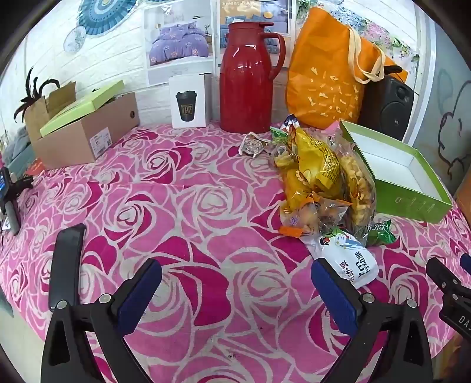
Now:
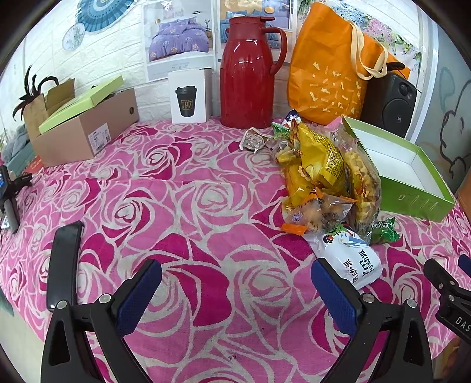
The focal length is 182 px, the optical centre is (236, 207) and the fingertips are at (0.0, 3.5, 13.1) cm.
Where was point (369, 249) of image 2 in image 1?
[365, 251]
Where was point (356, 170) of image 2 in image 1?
[351, 174]
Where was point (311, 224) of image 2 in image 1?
[308, 226]
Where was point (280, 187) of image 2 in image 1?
[278, 191]
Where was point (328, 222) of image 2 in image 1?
[324, 224]
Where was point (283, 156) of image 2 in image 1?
[281, 161]
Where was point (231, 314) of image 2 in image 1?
[230, 314]
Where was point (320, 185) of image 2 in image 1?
[316, 189]
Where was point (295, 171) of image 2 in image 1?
[293, 175]
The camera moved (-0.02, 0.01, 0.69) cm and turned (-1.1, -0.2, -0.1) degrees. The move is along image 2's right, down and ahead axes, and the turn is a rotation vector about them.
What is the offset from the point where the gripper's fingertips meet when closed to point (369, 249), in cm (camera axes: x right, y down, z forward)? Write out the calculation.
Match in image 1: (365, 251)
Lens distortion: too large to triangulate
Estimated depth ≈ 16.3 cm
Right of the camera ≈ 15.2 cm
Down from the camera ≈ 4.8 cm
From the fingertips = (right, down, depth) - fingertips = (15.2, 4.8, 16.3) - (0.0, 3.5, 13.1) = (15.2, 1.3, 3.2) cm
Between the fingers? no
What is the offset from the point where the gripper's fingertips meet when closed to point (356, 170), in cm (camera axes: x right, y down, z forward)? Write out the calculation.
Match in image 1: (351, 174)
Lens distortion: too large to triangulate
Estimated depth ≈ 15.7 cm
Right of the camera ≈ 12.5 cm
Down from the camera ≈ -3.8 cm
From the fingertips = (right, down, depth) - fingertips = (12.5, -3.8, 15.7) - (0.0, 3.5, 13.1) = (12.5, -7.3, 2.6) cm
Between the fingers? no
